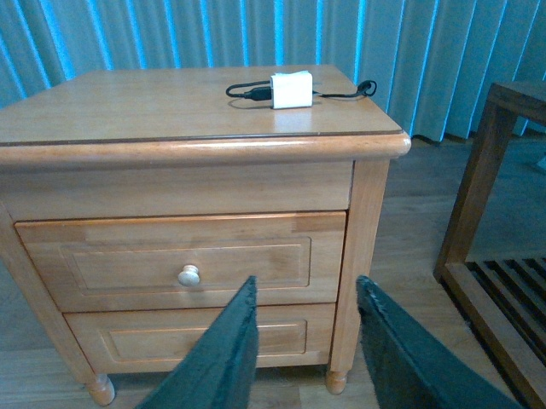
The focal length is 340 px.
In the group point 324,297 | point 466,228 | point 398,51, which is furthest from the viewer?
point 398,51

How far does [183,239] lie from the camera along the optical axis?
1.267 ft

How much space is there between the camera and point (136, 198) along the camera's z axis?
1.176ft

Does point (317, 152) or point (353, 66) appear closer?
point (317, 152)

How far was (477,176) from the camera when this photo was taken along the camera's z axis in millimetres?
687

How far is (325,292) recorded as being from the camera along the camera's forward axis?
0.441 m

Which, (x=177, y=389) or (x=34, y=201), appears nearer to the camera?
(x=177, y=389)

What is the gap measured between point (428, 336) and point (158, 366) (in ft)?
1.783

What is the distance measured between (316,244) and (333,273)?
0.053 m

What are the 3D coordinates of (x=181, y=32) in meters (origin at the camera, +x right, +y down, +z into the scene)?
(-0.345, -0.660, 1.261)

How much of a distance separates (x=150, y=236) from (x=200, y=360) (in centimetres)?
34.1

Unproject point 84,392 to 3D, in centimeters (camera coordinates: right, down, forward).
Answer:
(-34.4, 33.6, 61.3)

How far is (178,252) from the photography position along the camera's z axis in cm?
39.6

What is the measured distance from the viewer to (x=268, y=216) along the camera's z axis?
0.375m

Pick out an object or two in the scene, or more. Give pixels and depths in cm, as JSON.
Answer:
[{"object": "knob", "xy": [188, 275], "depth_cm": 39.1}, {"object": "dark wooden rack", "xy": [474, 183], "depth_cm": 69.6}]

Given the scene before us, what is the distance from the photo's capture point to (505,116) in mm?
616

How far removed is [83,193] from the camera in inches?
13.90

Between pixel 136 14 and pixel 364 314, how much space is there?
142.7cm
